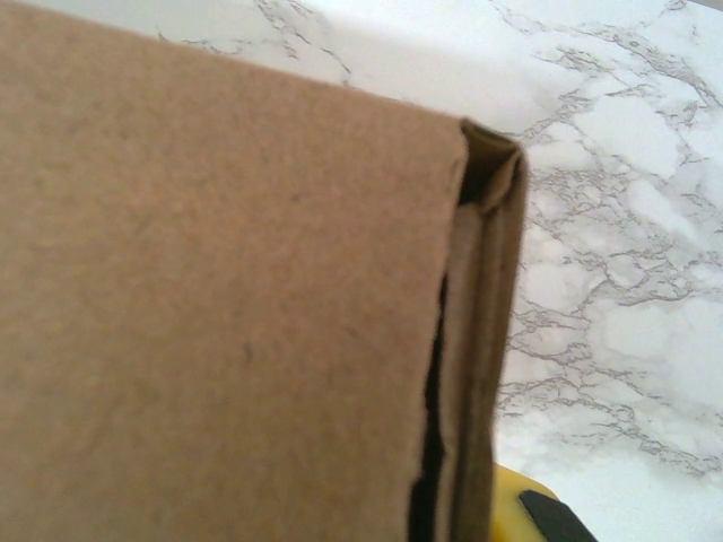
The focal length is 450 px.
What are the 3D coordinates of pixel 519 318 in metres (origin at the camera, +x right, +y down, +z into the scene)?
(0.070, 0.020, 0.198)

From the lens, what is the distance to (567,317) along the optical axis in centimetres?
20.1

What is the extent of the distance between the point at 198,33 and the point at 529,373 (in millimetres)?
225

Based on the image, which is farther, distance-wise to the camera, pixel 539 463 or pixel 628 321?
pixel 628 321

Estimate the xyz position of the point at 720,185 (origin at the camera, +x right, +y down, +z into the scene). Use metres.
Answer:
(0.187, -0.046, 0.229)

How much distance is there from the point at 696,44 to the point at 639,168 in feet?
0.314

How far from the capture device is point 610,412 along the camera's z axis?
0.192 meters

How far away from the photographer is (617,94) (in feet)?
0.779

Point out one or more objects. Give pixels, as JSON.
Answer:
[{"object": "doubled side wall", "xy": [480, 339]}]

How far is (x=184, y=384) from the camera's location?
0.050 metres

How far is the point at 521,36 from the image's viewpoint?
24.0cm

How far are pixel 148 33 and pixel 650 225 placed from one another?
0.866ft

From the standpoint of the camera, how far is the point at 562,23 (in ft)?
0.808

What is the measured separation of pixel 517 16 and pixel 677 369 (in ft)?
0.656

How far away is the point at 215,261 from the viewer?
0.054 meters

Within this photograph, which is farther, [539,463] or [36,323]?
[539,463]

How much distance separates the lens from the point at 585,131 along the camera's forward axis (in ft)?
0.751

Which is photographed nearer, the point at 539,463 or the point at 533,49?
the point at 539,463
